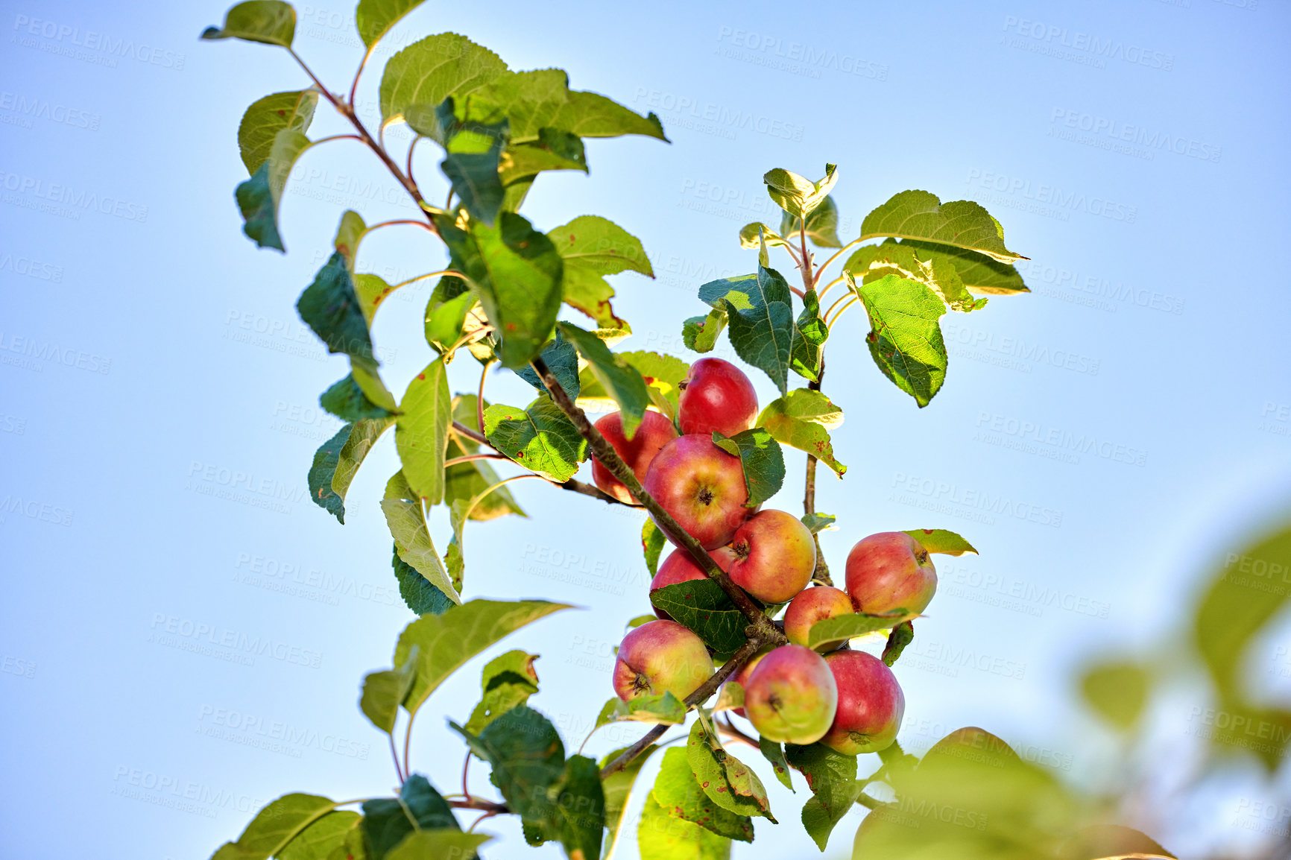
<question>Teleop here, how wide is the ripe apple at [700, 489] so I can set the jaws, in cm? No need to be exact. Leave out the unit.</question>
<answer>6</answer>
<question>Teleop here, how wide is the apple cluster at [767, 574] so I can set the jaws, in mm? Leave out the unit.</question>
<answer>176</answer>
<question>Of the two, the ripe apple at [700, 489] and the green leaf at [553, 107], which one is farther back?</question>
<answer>ripe apple</answer>
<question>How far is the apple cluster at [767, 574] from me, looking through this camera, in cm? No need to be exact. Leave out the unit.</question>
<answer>51</answer>
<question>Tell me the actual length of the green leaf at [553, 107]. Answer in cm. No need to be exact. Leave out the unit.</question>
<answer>9</answer>
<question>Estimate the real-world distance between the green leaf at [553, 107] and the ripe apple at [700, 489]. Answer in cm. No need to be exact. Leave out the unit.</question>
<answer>22</answer>
